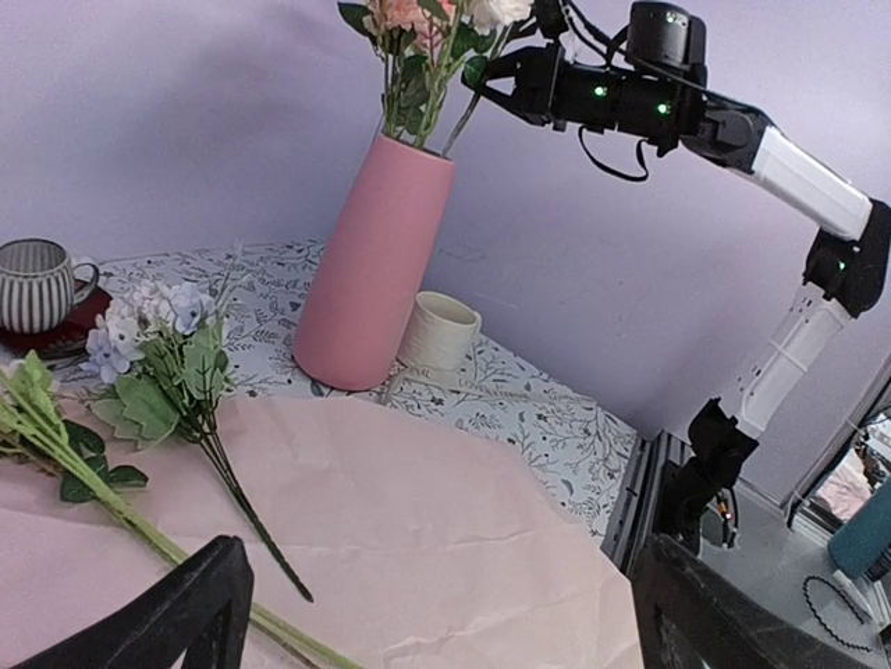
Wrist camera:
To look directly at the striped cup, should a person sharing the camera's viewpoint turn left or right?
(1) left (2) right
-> 1
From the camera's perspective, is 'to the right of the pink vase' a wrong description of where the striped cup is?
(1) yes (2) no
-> 1
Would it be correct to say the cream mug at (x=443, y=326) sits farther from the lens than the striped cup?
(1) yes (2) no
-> 1
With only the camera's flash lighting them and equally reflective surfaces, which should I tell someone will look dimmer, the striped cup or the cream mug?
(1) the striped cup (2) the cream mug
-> 2
